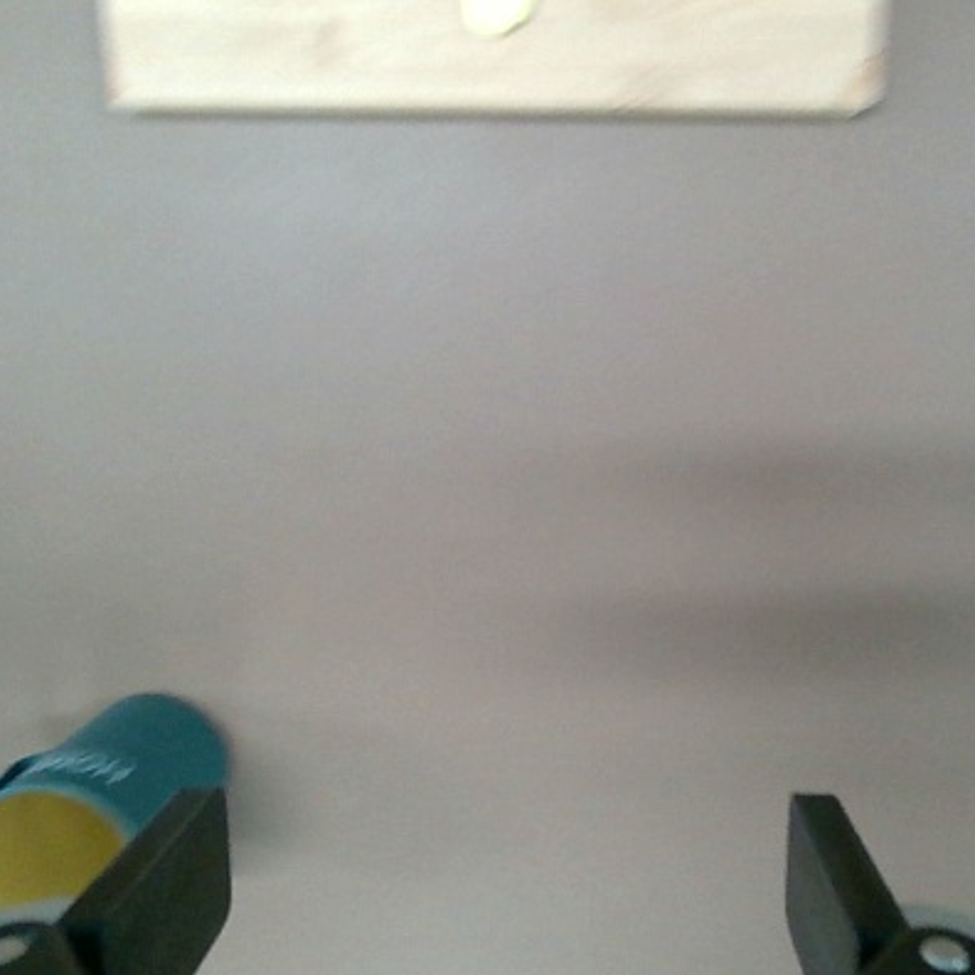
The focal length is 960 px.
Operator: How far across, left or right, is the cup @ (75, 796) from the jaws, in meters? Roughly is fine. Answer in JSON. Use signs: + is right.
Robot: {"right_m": -0.21}
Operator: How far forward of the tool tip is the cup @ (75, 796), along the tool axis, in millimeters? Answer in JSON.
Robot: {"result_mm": 234}
